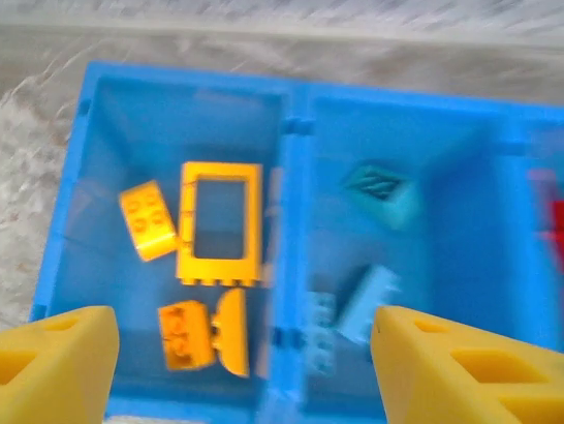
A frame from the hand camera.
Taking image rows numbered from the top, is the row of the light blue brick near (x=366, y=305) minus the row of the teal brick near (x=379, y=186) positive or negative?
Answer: positive
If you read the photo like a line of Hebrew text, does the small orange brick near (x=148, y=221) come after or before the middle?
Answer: after
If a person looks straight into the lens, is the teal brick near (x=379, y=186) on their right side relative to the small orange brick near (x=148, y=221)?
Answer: no
